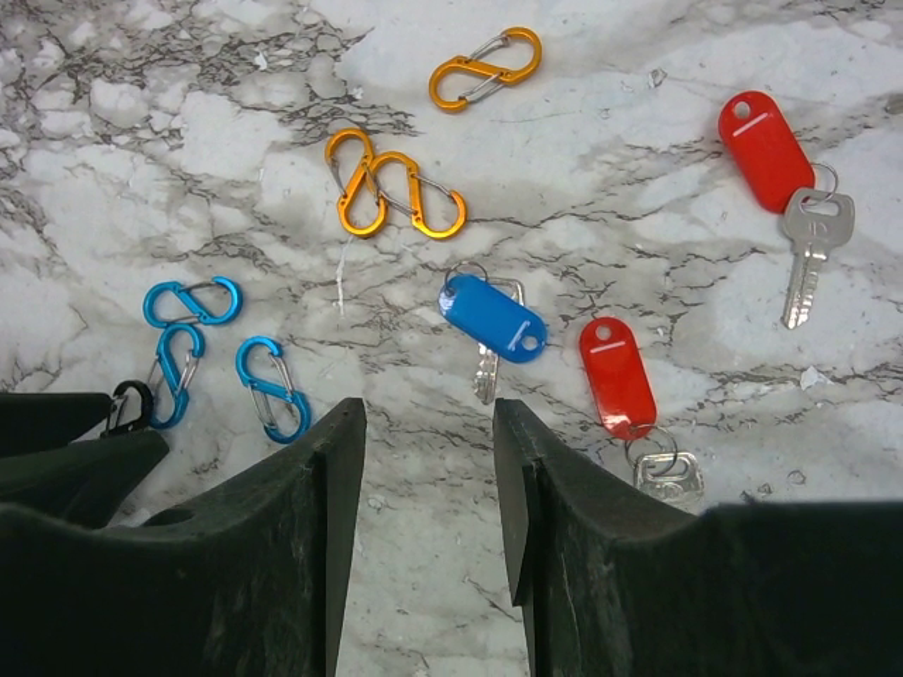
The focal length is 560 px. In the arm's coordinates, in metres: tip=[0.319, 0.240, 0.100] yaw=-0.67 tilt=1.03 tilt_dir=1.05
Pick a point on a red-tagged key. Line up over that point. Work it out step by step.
Red-tagged key: at (756, 134)
Going straight down, the gripper lands at: (483, 411)
Offset right in the image ≈ 0.109 m
Offset up in the image ≈ 0.101 m
Image right, in the arm's axes = (cos(yaw), sin(yaw)) = (cos(-0.67), sin(-0.67)) = (0.784, -0.621)
Image up, in the arm's axes = (-sin(yaw), cos(yaw)) = (0.621, 0.784)
Move = offset right × image right + offset up × image up = 0.109 × (0.784, -0.621) + 0.101 × (0.621, 0.784) = (0.148, 0.011) m
New position = tip + move = (0.319, 0.240) + (0.148, 0.011) = (0.467, 0.251) m
Distance to move = √(0.148² + 0.011²) = 0.148 m
Lined up before the move (within 0.02 m)? 0.148 ≥ 0.02, so no
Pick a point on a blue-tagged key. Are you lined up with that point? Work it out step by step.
Blue-tagged key: at (474, 306)
Going straight down, the gripper lands at: (483, 411)
Offset right in the image ≈ -0.002 m
Offset up in the image ≈ 0.042 m
Image right, in the arm's axes = (cos(yaw), sin(yaw)) = (cos(-0.67), sin(-0.67)) = (0.784, -0.621)
Image up, in the arm's axes = (-sin(yaw), cos(yaw)) = (0.621, 0.784)
Move = offset right × image right + offset up × image up = -0.002 × (0.784, -0.621) + 0.042 × (0.621, 0.784) = (0.025, 0.034) m
New position = tip + move = (0.319, 0.240) + (0.025, 0.034) = (0.344, 0.274) m
Distance to move = √(0.025² + 0.034²) = 0.042 m
Lined up (within 0.02 m)? 0.042 ≥ 0.02, so no
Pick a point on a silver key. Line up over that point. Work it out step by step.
Silver key: at (816, 233)
Going straight down, the gripper lands at: (483, 411)
Offset right in the image ≈ 0.129 m
Offset up in the image ≈ 0.065 m
Image right, in the arm's axes = (cos(yaw), sin(yaw)) = (cos(-0.67), sin(-0.67)) = (0.784, -0.621)
Image up, in the arm's axes = (-sin(yaw), cos(yaw)) = (0.621, 0.784)
Move = offset right × image right + offset up × image up = 0.129 × (0.784, -0.621) + 0.065 × (0.621, 0.784) = (0.142, -0.029) m
New position = tip + move = (0.319, 0.240) + (0.142, -0.029) = (0.461, 0.211) m
Distance to move = √(0.142² + (-0.029)²) = 0.145 m
Lined up before the move (within 0.02 m)? 0.145 ≥ 0.02, so no
